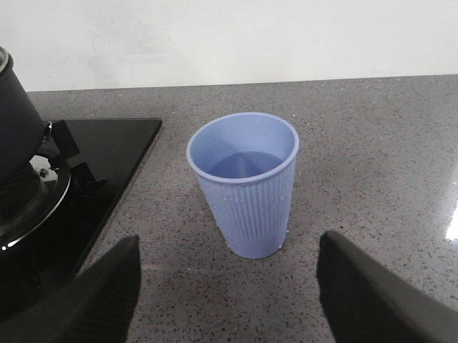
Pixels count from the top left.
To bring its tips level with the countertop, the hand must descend 164 mm.
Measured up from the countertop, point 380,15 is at 85 mm.
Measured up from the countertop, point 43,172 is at 16 mm.
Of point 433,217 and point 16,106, point 433,217 is lower.
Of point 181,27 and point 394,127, point 181,27 is higher.
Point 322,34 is 65 mm above the countertop.
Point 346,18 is 84 mm above the countertop.
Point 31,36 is 92 mm above the countertop.
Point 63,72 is 29 mm above the countertop.
